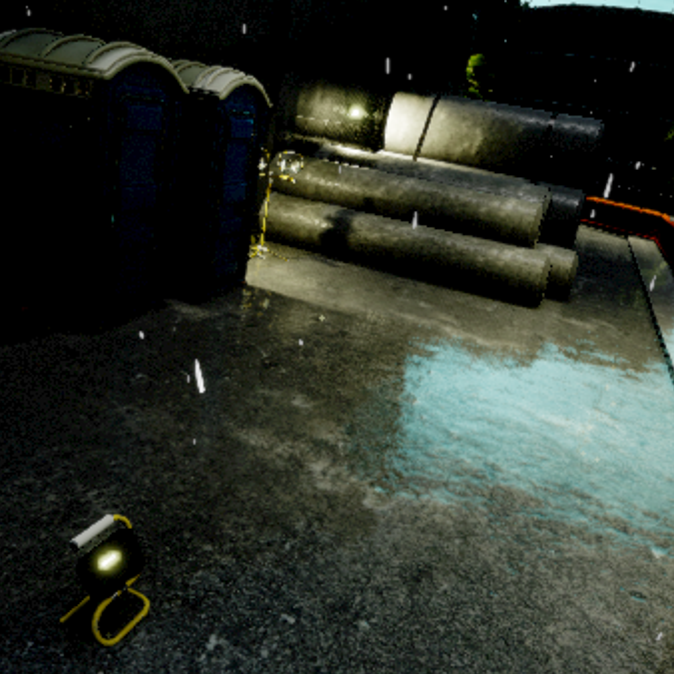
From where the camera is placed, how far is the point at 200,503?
4.46m

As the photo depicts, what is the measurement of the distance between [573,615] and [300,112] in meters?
12.7

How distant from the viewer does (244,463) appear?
5028mm

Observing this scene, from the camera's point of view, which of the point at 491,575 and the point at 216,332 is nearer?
the point at 491,575

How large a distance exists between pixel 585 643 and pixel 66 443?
12.5ft

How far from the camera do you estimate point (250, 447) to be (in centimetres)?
527

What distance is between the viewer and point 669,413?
7522 mm

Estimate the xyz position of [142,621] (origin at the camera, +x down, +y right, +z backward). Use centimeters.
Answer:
(149, -101, -344)

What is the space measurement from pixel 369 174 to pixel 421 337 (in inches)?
201

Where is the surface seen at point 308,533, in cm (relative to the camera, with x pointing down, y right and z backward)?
(131, -19, -434)

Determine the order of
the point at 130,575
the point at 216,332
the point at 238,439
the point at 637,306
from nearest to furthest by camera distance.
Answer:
the point at 130,575
the point at 238,439
the point at 216,332
the point at 637,306

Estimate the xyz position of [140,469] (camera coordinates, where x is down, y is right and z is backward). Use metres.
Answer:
(0.96, -1.42, -4.74)

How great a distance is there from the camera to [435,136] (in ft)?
55.5

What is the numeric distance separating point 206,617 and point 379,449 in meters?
2.38

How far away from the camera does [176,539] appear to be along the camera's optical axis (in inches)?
161

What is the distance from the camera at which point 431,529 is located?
15.1 feet

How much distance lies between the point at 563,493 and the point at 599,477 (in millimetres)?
590

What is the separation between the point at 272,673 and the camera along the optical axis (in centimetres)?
325

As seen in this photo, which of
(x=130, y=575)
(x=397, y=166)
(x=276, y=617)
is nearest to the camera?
(x=130, y=575)

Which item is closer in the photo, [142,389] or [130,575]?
[130,575]

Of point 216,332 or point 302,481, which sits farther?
point 216,332

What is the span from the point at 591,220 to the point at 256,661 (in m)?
26.5

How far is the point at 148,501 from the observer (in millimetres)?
4394
